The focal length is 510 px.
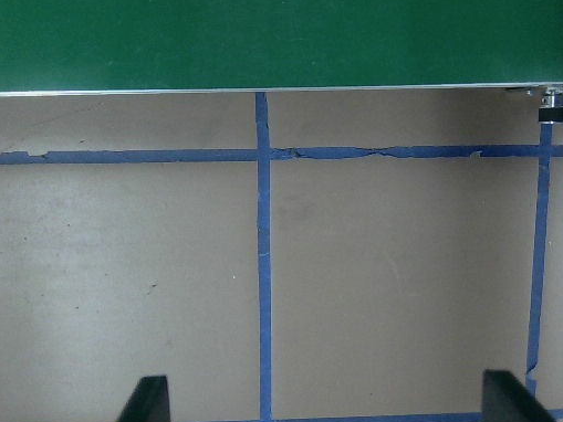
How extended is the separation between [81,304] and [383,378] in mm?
273

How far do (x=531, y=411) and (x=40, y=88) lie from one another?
33.2 centimetres

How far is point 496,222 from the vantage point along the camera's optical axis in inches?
17.48

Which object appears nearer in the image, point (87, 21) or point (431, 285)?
point (87, 21)

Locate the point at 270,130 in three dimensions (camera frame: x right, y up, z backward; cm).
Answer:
(-0.9, 6.6, -42.2)

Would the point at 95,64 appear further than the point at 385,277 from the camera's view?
No

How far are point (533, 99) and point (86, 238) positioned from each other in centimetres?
39.1

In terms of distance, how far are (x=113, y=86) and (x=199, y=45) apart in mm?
63

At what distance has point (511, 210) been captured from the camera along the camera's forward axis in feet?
1.45

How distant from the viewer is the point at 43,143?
0.42m

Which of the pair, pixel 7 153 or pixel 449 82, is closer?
pixel 449 82

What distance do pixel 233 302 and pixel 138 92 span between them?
0.648 feet

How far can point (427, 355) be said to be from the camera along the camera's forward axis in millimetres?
464

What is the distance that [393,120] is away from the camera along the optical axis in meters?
0.42

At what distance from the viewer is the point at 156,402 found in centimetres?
13.2

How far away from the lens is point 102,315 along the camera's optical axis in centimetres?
44.6

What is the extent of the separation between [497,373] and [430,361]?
34.5 centimetres

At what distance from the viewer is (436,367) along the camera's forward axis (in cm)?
46.6

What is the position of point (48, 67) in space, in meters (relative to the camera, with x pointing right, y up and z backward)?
(-0.153, 0.094, -0.336)

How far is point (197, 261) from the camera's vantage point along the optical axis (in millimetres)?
440

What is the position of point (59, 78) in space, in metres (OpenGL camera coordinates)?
(-0.146, 0.087, -0.337)
